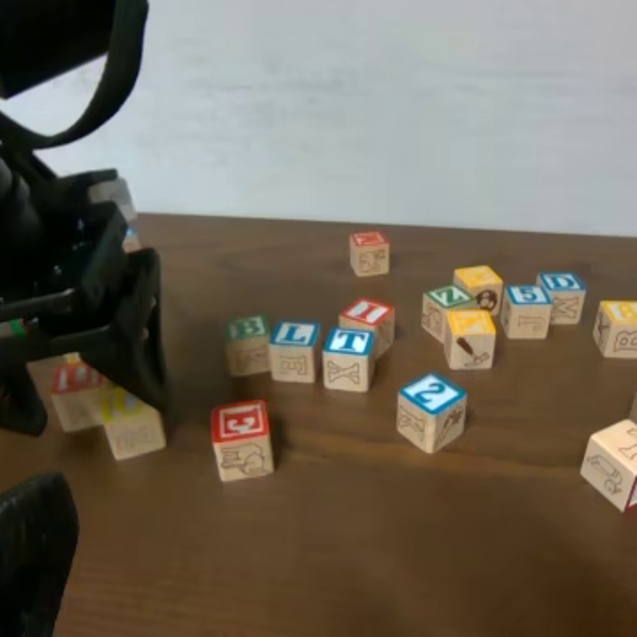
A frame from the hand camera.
Is the block near column 432, row 399 positioned to the left or right of the gripper in this frame?

Right

From the jaws, how far left or right is the yellow-faced cube near column 625, row 324? Spell it out.

Right eighteen centimetres

After going 9.1 centimetres forward, am I still short of the block near column 432, row 399? True or false?

True

